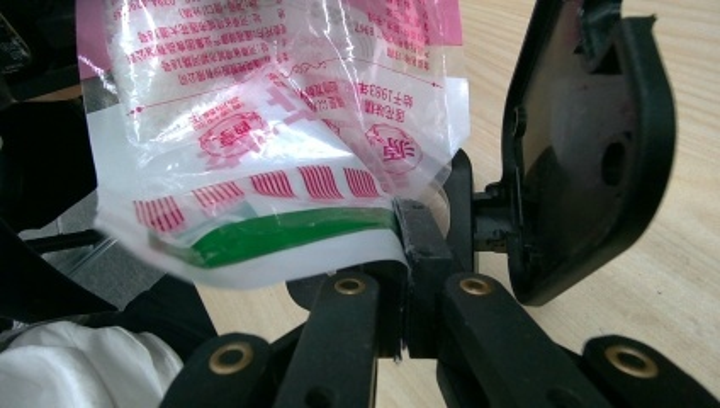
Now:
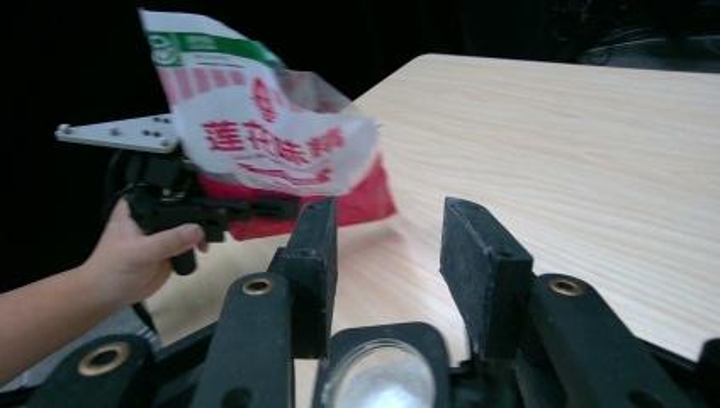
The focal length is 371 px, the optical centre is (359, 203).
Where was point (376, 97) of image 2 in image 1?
out of view
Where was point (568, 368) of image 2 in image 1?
on the gripper
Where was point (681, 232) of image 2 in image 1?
out of view
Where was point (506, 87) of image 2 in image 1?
out of view
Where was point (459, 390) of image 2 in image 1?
[483, 218]
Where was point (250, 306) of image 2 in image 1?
on the gripper
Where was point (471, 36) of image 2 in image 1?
out of view
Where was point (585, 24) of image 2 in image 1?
out of view
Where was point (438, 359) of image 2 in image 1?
[459, 182]
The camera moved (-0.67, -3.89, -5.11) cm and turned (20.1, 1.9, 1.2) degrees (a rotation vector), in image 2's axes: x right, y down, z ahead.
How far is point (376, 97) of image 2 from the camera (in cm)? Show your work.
In image 1: out of view, so can't triangulate
Depth ≈ 62.3 cm
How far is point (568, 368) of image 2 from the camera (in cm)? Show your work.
In image 1: it moves with the camera, so can't triangulate
Depth ≈ 5.3 cm
